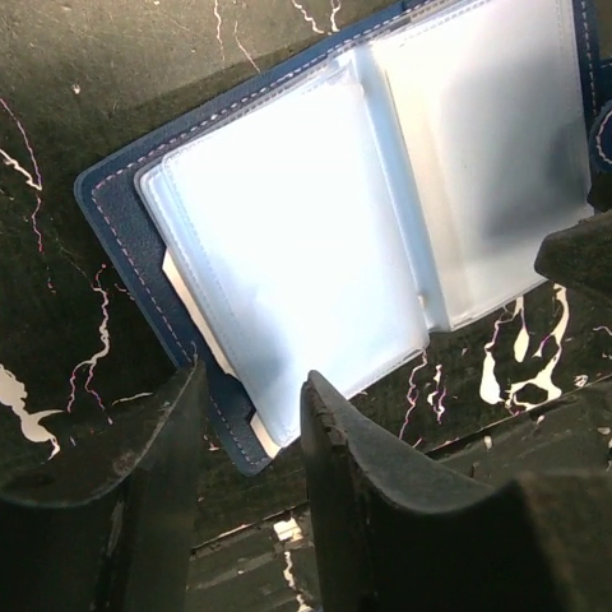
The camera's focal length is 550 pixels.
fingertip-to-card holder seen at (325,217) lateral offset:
0.021 meters right
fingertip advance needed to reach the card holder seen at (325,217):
0.036 meters
